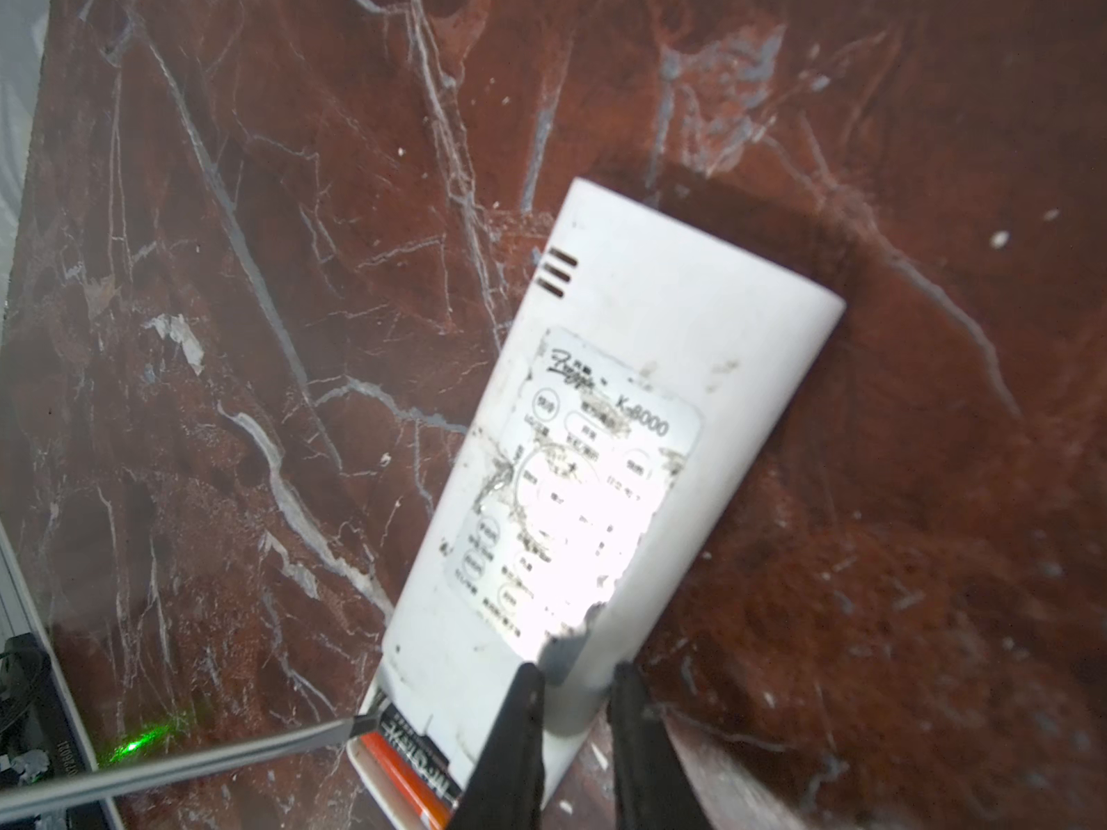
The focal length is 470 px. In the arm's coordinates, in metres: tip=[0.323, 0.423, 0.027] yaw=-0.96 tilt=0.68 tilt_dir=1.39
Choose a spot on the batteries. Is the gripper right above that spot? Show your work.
Batteries: pixel (412, 761)
Spot straight below the gripper: (566, 684)
Error right in the picture ≈ -0.046 m
Error up in the picture ≈ -0.030 m
Picture right, in the arm's axes = (cos(yaw), sin(yaw)) = (cos(-0.96), sin(-0.96)) = (0.574, -0.819)
Picture up, in the arm's axes = (-sin(yaw), cos(yaw)) = (0.819, 0.574)
Move = error right × picture right + error up × picture up = -0.046 × (0.574, -0.819) + (-0.030) × (0.819, 0.574) = (-0.051, 0.020) m
New position = tip + move = (0.323, 0.423) + (-0.051, 0.020) = (0.272, 0.443) m
Distance to move = √((-0.051)² + 0.020²) = 0.055 m
Lined up (within 0.02 m)? 0.055 ≥ 0.02, so no
